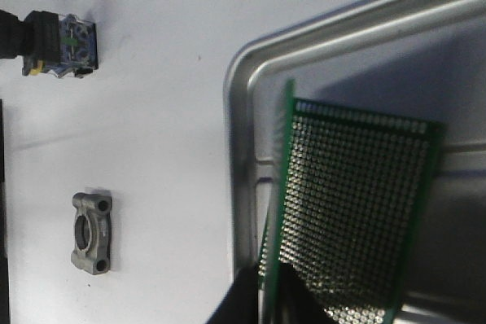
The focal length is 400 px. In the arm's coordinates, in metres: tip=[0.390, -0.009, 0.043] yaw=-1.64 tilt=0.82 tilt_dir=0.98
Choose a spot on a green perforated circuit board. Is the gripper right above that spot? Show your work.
Green perforated circuit board: at (358, 212)
Where the gripper would land: (340, 274)
Offset right in the image ~ 0.008 m
Offset up in the image ~ 0.023 m
Image right, in the arm's axes = (cos(yaw), sin(yaw)) = (cos(-1.64), sin(-1.64)) = (-0.069, -0.998)
Image up, in the arm's axes = (-sin(yaw), cos(yaw)) = (0.998, -0.069)
Move = offset right * image right + offset up * image up = 0.008 * (-0.069, -0.998) + 0.023 * (0.998, -0.069) = (0.022, -0.010) m
Target = tip + move = (0.390, -0.009) + (0.022, -0.010) = (0.412, -0.019) m
Length of the move = sqrt(0.022**2 + (-0.010)**2) = 0.024 m
Lined up (within 0.02 m)? 0.024 >= 0.02, so no
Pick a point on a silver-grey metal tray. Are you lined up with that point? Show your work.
Silver-grey metal tray: at (245, 122)
Where the gripper would land: (340, 274)
Offset right in the image ~ -0.045 m
Offset up in the image ~ 0.060 m
Image right, in the arm's axes = (cos(yaw), sin(yaw)) = (cos(-1.64), sin(-1.64)) = (-0.069, -0.998)
Image up, in the arm's axes = (-sin(yaw), cos(yaw)) = (0.998, -0.069)
Move = offset right * image right + offset up * image up = -0.045 * (-0.069, -0.998) + 0.060 * (0.998, -0.069) = (0.063, 0.041) m
Target = tip + move = (0.390, -0.009) + (0.063, 0.041) = (0.453, 0.032) m
Length of the move = sqrt(0.063**2 + 0.041**2) = 0.075 m
Lined up (within 0.02 m)? 0.075 >= 0.02, so no
